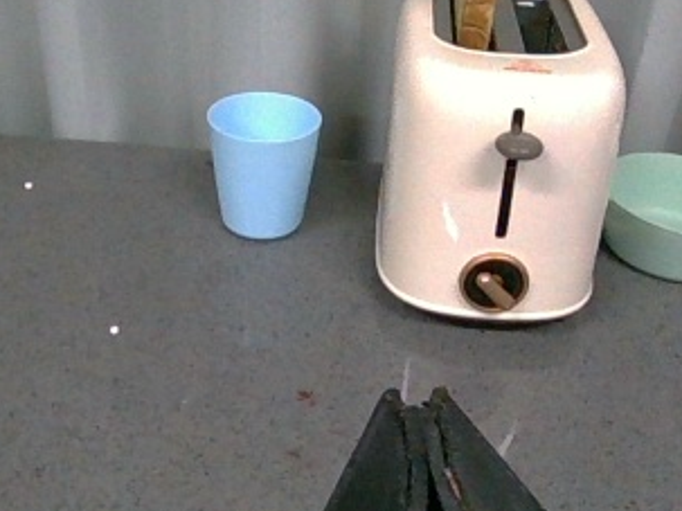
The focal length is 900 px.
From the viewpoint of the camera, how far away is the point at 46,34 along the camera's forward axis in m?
0.70

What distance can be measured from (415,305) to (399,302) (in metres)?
0.04

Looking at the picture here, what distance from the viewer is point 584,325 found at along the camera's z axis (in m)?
0.57

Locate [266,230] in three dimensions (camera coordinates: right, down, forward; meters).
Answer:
(-0.052, -0.018, 0.631)

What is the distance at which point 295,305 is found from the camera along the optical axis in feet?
1.88

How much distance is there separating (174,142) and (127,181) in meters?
0.08

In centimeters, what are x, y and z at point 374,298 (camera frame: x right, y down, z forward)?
(2.2, 2.8, 58.6)

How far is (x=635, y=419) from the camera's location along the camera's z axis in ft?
1.64

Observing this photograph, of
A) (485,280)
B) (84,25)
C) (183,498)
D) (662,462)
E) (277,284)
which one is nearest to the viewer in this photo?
(183,498)

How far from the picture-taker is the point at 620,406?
0.51 metres

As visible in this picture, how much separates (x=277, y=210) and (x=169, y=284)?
91 millimetres

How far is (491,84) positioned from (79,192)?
1.184 ft

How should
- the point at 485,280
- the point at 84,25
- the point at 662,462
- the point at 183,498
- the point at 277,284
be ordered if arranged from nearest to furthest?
1. the point at 183,498
2. the point at 662,462
3. the point at 485,280
4. the point at 277,284
5. the point at 84,25

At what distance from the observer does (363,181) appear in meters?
0.73

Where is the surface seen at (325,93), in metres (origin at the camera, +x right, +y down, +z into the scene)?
(-0.013, -0.134, 0.739)

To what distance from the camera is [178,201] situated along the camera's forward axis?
2.250 ft

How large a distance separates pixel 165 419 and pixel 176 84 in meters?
0.36

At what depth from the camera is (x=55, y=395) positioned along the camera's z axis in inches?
19.28

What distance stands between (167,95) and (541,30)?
0.33 metres

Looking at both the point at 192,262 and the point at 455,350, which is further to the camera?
the point at 192,262

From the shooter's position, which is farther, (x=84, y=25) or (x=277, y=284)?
(x=84, y=25)

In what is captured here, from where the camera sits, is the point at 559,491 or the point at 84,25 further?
the point at 84,25

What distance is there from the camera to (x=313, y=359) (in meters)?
0.53
